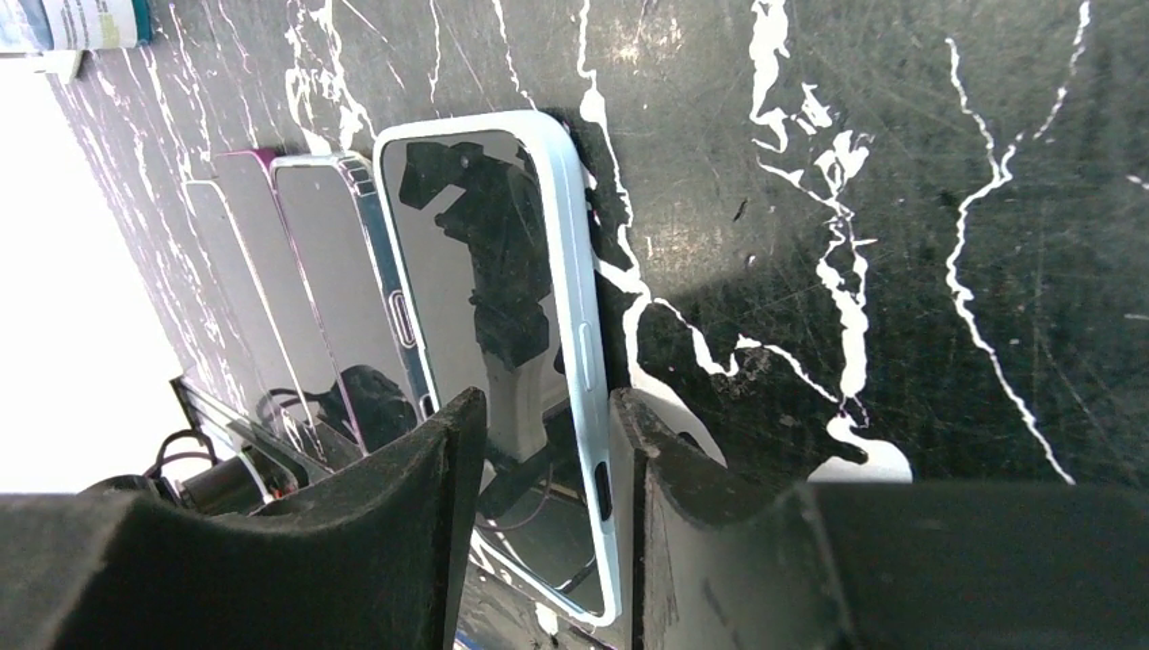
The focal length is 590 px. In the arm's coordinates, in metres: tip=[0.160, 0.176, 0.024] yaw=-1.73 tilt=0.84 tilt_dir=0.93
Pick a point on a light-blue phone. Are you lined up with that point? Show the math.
Light-blue phone: pixel (502, 340)
Where the gripper would land, going straight down: (562, 389)
Gap right in the image ≈ -0.025 m
Gap up in the image ≈ 0.004 m
Image right, in the arm's axes = (cos(yaw), sin(yaw)) = (cos(-1.73), sin(-1.73)) = (-0.159, -0.987)
Image up, in the arm's axes = (-sin(yaw), cos(yaw)) = (0.987, -0.159)
Move = gap right × image right + gap up × image up = -0.025 × (-0.159, -0.987) + 0.004 × (0.987, -0.159) = (0.008, 0.024) m
New position = tip + move = (0.160, 0.176) + (0.008, 0.024) = (0.168, 0.200) m
Length of the move = √(0.008² + 0.024²) = 0.025 m
Lined up (within 0.02 m)? 0.025 ≥ 0.02, so no
